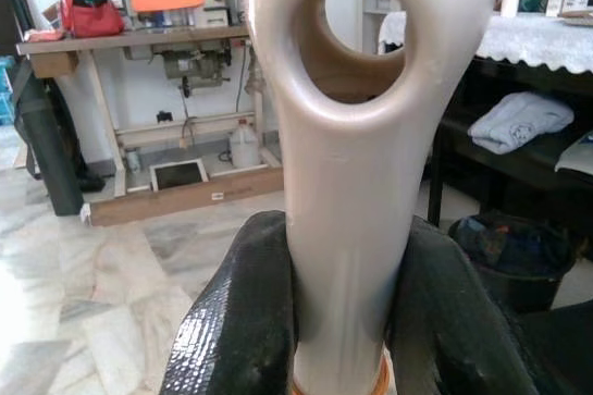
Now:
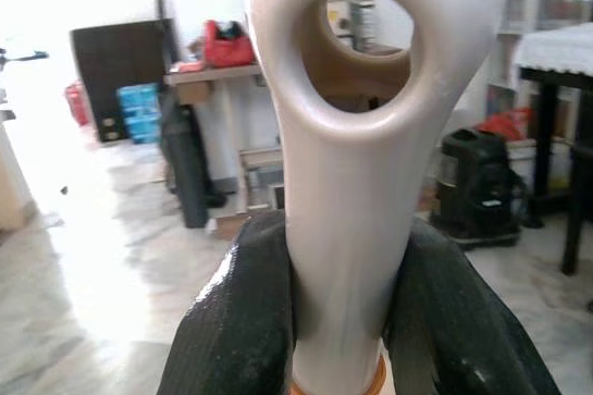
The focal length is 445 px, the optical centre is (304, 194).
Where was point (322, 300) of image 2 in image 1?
on the gripper
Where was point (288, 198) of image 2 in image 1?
on the gripper
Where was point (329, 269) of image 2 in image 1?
on the gripper
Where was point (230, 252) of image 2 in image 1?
on the gripper
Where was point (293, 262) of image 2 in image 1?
on the gripper
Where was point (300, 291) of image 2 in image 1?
on the gripper
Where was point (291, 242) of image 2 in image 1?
on the gripper
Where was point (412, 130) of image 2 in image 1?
on the gripper
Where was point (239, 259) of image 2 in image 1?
on the gripper
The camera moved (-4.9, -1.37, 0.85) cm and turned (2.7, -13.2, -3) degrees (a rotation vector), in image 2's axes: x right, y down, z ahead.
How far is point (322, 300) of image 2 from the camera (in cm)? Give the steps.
Same point in image 1: it moves with the camera, so can't triangulate
Estimated depth ~ 7.7 cm
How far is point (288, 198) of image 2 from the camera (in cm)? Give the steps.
Same point in image 1: it moves with the camera, so can't triangulate
Estimated depth ~ 7.0 cm
